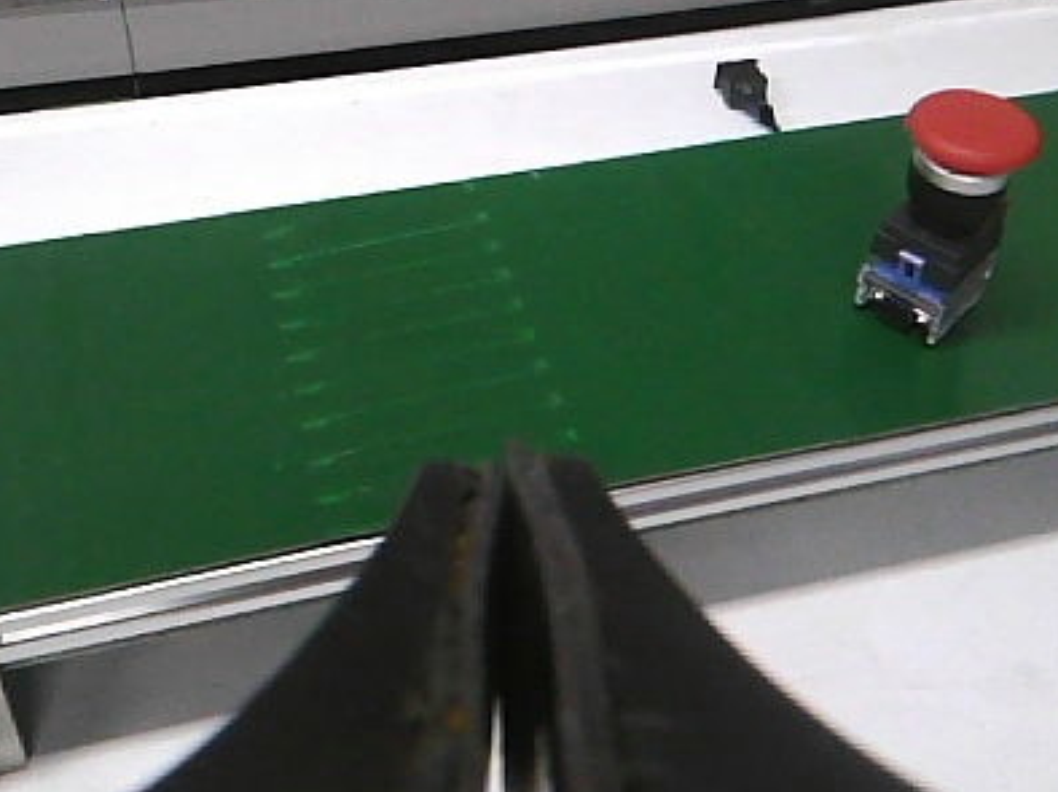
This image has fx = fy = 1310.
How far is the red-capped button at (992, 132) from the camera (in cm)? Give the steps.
Real span ≈ 3.6 cm
Edges: (911, 132), (1040, 132)
Span in pixels = 1040 − 911 = 129 px
Depth = focal length × real span ÷ span in pixels = 1310 × 3.6 ÷ 129 = 36.6 cm
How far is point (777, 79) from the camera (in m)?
0.667
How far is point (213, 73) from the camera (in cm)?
65.1
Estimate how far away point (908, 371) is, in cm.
41.7
